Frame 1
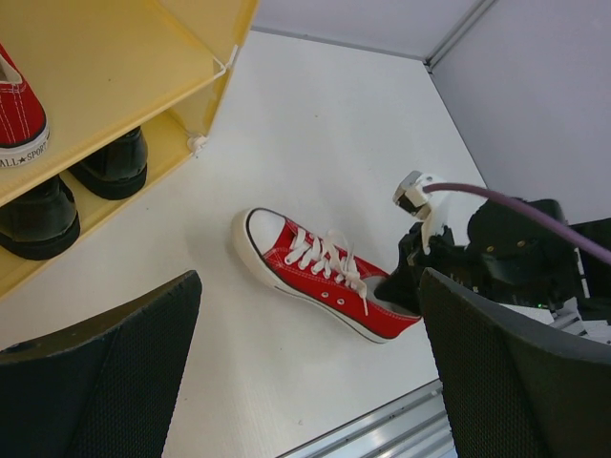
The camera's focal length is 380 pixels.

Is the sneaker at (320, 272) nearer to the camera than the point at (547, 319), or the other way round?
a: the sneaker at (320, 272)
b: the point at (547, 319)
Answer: a
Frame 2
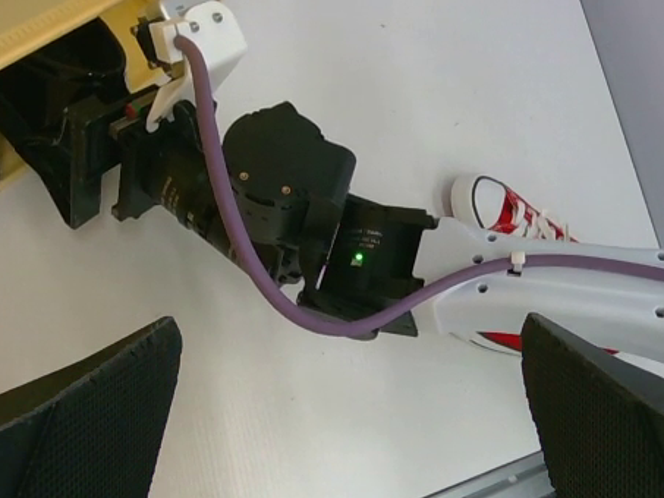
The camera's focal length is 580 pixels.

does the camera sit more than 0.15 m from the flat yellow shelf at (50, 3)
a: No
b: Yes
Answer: b
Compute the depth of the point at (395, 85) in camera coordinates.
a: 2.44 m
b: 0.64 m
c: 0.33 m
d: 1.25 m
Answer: b
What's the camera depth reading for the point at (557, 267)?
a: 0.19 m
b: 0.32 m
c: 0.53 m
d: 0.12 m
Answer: b
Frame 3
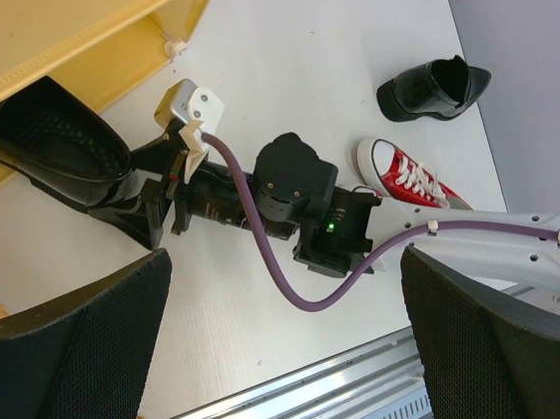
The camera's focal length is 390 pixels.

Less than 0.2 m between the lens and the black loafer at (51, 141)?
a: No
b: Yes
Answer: a
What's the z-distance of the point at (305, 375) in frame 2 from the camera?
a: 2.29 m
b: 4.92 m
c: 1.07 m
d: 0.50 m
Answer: d
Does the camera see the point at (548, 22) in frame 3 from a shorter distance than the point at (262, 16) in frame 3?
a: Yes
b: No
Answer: b
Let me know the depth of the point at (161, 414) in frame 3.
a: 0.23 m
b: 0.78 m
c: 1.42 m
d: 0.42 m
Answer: d
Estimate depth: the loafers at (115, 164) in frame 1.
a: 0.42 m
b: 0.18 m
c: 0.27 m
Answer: a
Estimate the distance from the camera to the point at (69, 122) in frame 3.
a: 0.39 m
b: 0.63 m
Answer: a
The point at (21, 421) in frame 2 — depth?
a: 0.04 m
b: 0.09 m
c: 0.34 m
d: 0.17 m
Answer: b
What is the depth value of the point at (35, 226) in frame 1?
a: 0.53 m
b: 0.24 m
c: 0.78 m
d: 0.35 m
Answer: d
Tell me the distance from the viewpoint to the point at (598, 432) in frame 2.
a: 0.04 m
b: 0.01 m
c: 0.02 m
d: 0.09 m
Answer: d
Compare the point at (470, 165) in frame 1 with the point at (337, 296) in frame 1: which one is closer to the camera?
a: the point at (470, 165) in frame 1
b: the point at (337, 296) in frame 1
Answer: b
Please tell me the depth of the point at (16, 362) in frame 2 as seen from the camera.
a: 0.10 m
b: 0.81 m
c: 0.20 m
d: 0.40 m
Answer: d
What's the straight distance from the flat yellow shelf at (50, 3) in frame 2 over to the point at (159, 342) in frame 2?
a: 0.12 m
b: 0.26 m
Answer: b
